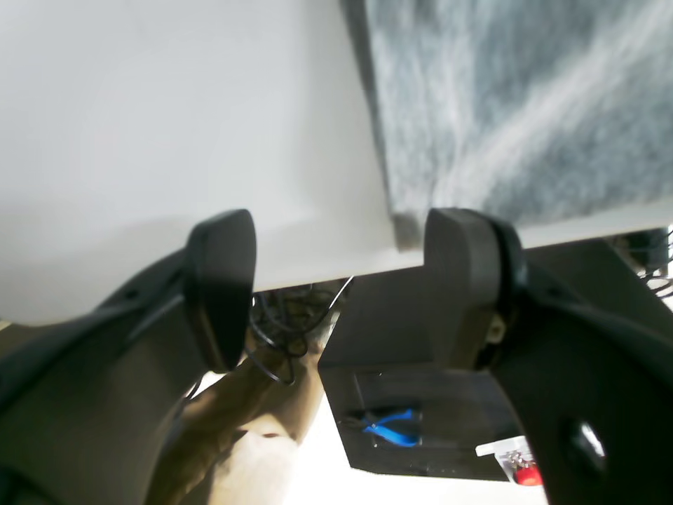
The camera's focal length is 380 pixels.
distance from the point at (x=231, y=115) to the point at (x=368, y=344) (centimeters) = 48.1
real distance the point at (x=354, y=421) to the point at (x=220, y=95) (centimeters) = 55.4
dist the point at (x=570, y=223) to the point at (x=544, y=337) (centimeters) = 7.0
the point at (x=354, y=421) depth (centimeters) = 58.9
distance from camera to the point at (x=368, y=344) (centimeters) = 57.6
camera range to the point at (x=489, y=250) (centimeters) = 7.7
